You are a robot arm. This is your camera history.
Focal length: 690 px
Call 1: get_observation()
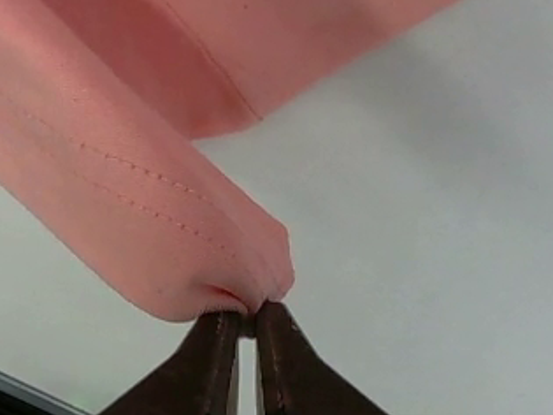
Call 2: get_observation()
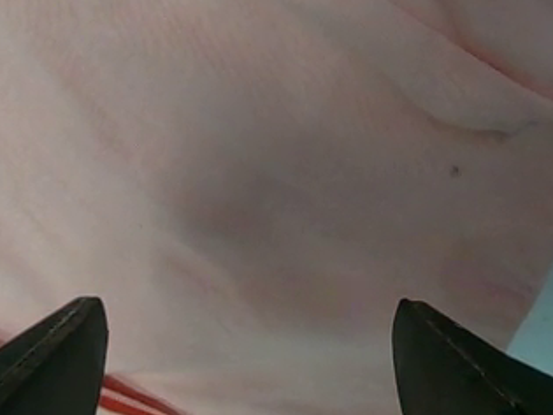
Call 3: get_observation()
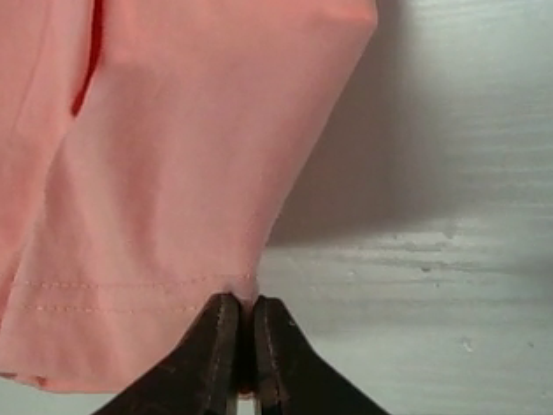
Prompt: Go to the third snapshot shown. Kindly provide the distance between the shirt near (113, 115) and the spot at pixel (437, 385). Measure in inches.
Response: 5.1 in.

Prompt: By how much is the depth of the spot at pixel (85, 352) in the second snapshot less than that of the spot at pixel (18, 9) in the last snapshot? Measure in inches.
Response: 4.4 in.

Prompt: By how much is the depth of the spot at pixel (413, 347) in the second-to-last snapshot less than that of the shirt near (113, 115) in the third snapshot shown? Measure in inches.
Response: 3.3 in.

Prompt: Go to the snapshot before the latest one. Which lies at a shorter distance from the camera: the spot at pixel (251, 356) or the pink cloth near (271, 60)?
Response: The pink cloth near (271, 60).

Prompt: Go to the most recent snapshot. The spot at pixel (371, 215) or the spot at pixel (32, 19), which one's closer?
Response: The spot at pixel (371, 215).

